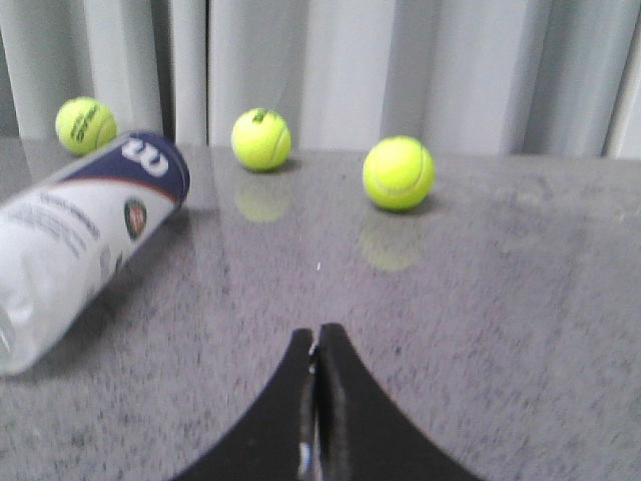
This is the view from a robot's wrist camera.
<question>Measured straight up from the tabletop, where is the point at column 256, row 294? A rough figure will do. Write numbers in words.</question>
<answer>zero centimetres</answer>
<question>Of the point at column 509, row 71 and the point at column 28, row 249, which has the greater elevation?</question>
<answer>the point at column 509, row 71</answer>
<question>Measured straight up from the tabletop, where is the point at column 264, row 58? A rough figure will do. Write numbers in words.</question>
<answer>eleven centimetres</answer>
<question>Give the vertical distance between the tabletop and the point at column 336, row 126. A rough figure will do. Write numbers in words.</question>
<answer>three centimetres</answer>
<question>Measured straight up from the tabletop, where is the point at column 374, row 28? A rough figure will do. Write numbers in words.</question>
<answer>fifteen centimetres</answer>
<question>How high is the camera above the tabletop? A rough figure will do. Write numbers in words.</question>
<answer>eighteen centimetres</answer>
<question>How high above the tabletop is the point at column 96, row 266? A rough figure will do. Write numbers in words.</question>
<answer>four centimetres</answer>
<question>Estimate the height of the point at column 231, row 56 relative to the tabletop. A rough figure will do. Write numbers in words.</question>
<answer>twelve centimetres</answer>
